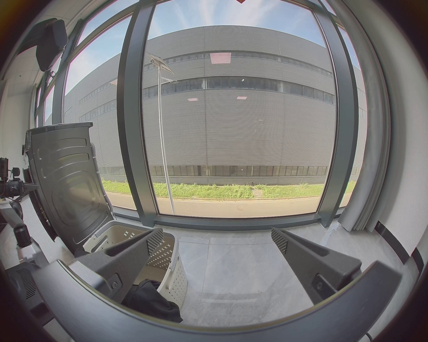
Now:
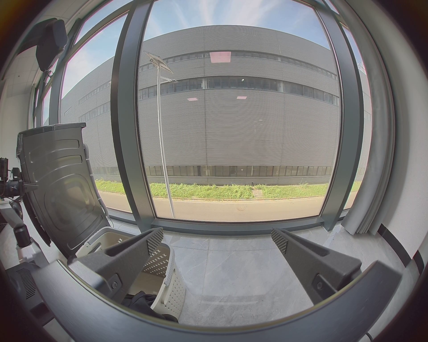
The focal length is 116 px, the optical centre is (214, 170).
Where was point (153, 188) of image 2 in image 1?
[154, 187]
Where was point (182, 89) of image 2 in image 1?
[183, 90]
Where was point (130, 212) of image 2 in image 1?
[134, 209]
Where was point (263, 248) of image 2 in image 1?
[261, 242]
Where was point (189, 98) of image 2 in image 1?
[189, 98]
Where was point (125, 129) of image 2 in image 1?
[129, 129]
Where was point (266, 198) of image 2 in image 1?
[266, 198]
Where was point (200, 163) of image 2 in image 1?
[201, 163]
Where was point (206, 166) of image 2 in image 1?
[206, 166]
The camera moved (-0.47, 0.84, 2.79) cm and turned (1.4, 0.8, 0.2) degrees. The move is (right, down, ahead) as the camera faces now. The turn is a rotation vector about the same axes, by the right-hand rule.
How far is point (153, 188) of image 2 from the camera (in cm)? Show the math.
Same point in image 1: (154, 187)
Lens distortion: too large to triangulate
Estimated depth: about 81.0 cm
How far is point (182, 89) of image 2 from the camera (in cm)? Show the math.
Same point in image 1: (183, 90)
Lens distortion: too large to triangulate
Estimated depth: about 57.9 cm
